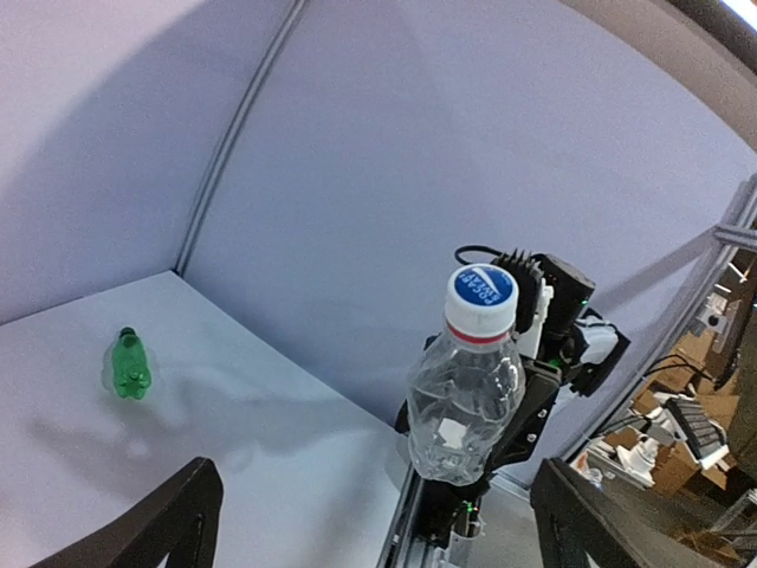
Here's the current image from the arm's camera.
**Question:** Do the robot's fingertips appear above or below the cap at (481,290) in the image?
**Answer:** In the image, the robot's fingertips are below the cap at (481,290).

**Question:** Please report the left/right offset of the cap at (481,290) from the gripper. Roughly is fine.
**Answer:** That's 0.04 m right.

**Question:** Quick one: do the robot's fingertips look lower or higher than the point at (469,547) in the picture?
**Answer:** In the picture, the robot's fingertips appear higher than the point at (469,547).

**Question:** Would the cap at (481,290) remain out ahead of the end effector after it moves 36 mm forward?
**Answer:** yes

